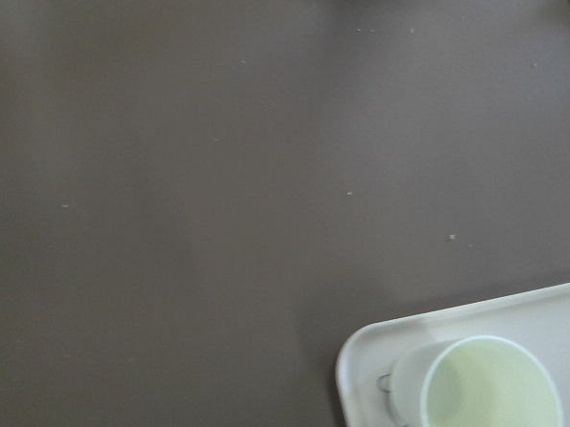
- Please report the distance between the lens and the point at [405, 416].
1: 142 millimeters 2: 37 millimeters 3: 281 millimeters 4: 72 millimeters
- 3
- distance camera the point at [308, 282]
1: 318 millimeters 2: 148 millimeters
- 1
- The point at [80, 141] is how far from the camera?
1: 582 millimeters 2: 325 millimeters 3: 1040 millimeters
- 2
